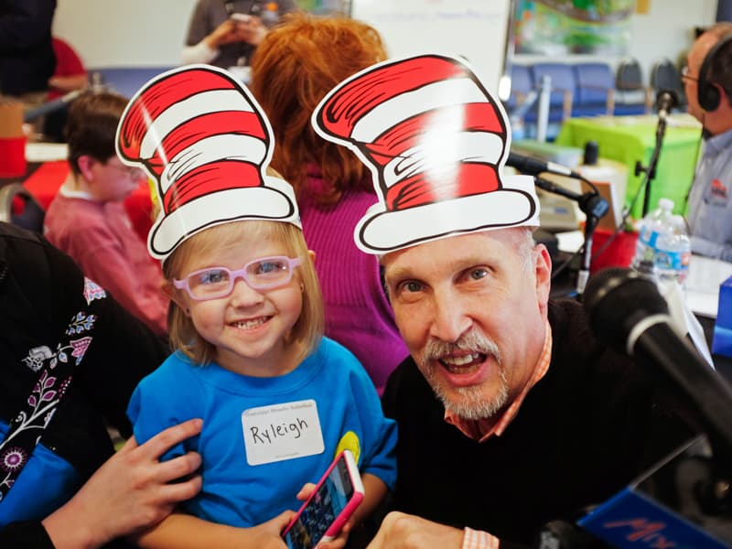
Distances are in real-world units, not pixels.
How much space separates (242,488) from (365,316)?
543 mm

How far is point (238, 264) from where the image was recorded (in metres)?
1.15

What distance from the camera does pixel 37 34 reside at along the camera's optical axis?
6.70 feet

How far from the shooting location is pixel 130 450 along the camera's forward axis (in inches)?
46.2

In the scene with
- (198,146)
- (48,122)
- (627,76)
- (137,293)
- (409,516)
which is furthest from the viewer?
(627,76)

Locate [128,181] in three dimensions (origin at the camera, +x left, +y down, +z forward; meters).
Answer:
(0.80, -0.31, 2.51)

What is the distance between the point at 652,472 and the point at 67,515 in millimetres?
941

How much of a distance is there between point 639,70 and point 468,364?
8320mm

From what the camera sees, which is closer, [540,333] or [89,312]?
[540,333]

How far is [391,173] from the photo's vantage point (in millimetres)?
986

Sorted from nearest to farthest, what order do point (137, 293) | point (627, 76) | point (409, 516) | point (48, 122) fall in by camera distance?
1. point (409, 516)
2. point (137, 293)
3. point (48, 122)
4. point (627, 76)

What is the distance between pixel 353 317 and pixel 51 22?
4.07 ft

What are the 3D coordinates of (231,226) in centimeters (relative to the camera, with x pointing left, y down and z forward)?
(21, -7, 115)

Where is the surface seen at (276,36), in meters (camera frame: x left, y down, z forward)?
(0.20, -0.52, 1.62)

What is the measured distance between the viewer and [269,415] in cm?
120

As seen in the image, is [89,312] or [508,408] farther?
[89,312]

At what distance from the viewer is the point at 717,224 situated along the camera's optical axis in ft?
8.59

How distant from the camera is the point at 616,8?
28.8ft

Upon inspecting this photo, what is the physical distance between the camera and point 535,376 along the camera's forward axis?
103 cm

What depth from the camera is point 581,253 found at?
1994 mm

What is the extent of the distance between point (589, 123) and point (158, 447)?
182 inches

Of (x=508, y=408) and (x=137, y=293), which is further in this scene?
(x=137, y=293)

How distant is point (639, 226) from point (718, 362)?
0.89 metres
